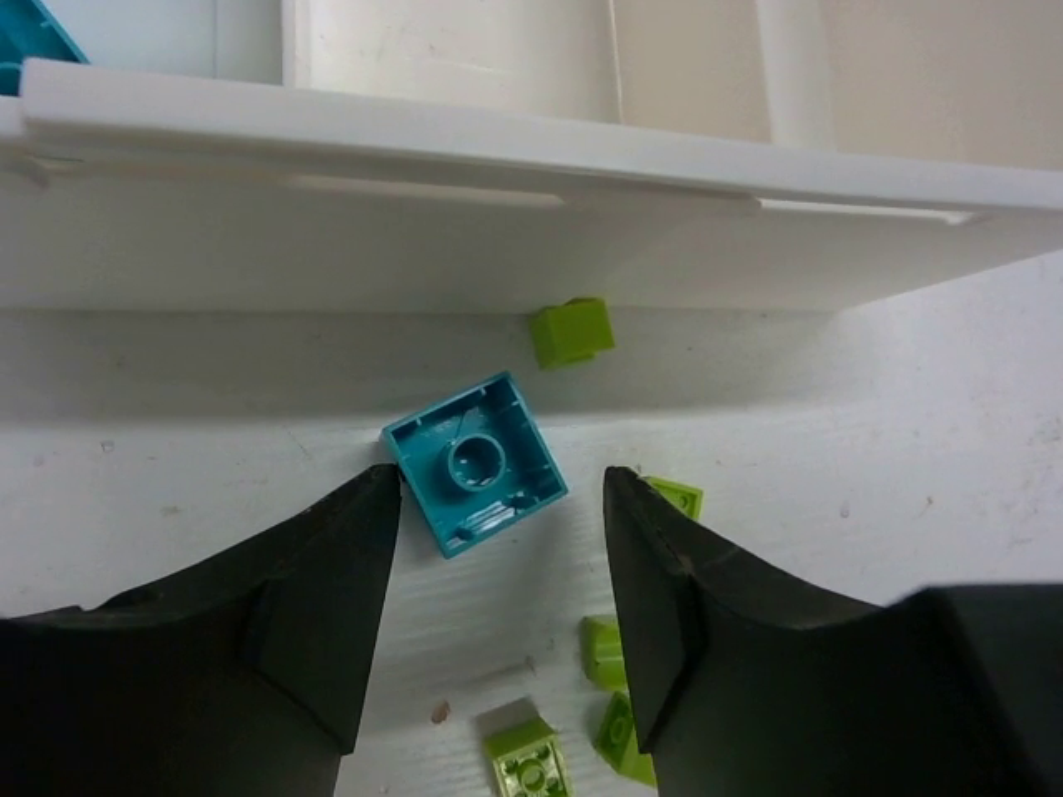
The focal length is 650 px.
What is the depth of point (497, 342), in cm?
17.2
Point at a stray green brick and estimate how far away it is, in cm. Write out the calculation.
Pixel: (600, 631)
Endpoints: (596, 617), (607, 689)
Size in pixels = √((607 - 596)² + (689 - 617)²) = 73 px
True size ≈ 1.7 cm
Distance = focal length × true size / size in pixels = 650 × 1.7 / 73 = 15.1 cm
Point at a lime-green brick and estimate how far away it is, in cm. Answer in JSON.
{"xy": [618, 743], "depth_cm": 15.8}
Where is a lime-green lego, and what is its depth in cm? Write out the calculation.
Pixel: (570, 332)
Endpoints: (534, 341), (608, 322)
Size in pixels = √((608 - 534)² + (341 - 322)²) = 76 px
True size ≈ 2.0 cm
Distance = focal length × true size / size in pixels = 650 × 2.0 / 76 = 17.1 cm
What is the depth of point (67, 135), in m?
0.067
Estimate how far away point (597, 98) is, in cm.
18.4
